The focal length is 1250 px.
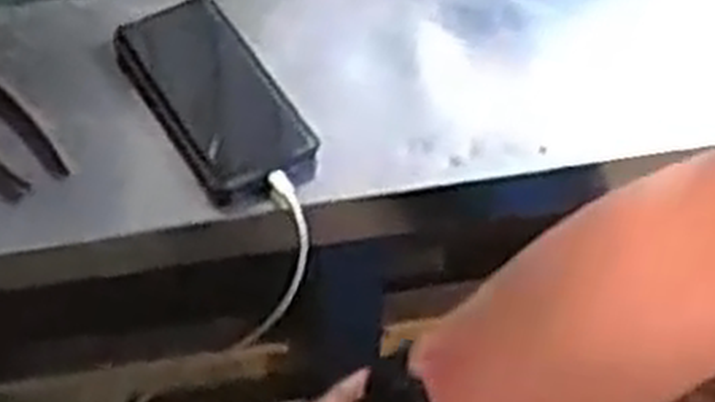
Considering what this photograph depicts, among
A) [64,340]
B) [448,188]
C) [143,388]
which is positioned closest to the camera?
[448,188]

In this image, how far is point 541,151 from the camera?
0.885m

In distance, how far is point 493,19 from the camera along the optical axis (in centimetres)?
95.9

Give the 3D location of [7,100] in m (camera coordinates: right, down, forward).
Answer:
(-0.249, -0.071, 0.900)

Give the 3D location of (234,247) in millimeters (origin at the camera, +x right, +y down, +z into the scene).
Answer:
(-84, 31, 858)

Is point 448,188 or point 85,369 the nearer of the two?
point 448,188

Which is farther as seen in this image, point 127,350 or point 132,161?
point 127,350

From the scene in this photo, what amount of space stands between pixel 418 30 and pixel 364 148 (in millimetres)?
123

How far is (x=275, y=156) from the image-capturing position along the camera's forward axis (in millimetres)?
864

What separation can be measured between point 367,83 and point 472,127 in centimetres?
8.7

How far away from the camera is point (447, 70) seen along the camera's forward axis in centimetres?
93.3

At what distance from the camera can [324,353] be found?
1382 mm

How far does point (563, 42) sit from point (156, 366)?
25.50 inches

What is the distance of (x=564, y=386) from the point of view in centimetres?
53.3

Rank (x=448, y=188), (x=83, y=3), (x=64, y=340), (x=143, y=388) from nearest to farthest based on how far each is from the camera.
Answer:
(x=448, y=188), (x=83, y=3), (x=64, y=340), (x=143, y=388)

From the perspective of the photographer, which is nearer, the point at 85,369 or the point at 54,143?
the point at 54,143

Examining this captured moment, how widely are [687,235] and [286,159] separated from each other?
1.373 feet

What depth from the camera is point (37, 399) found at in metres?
1.385

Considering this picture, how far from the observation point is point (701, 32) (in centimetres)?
96.5

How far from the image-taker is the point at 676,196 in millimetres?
489

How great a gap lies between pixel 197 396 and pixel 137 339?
160 millimetres

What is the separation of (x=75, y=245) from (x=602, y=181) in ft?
1.191

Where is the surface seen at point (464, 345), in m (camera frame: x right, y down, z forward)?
(0.046, 0.062, 0.541)
